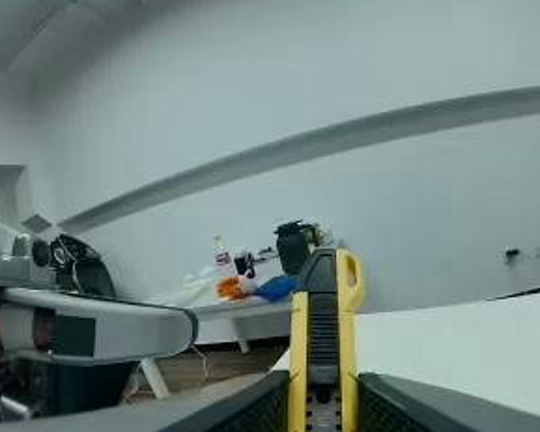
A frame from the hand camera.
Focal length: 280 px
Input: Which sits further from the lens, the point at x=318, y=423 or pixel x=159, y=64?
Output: Pixel x=159, y=64.
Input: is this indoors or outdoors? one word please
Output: indoors
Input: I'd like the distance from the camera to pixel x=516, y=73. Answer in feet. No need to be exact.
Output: 4 feet.
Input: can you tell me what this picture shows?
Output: a yellow and black gripper points into a room with pale walls, with a cluttered white table in the background and a grey robot-like arm on the left.
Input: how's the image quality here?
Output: it's a bit soft and low-res, so the small items in the background are hard to make out.
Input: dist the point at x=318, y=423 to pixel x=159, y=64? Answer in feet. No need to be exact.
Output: 9 feet.
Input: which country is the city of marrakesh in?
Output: marrakesh is in morocco.
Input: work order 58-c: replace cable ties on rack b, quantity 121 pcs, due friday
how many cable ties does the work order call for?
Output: 121 pcs
